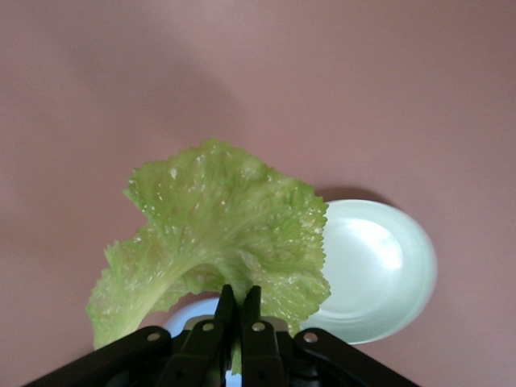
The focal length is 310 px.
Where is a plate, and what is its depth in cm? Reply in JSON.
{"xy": [380, 265], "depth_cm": 38.9}
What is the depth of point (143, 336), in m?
0.109
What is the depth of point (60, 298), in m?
0.441
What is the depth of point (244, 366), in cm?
8.9
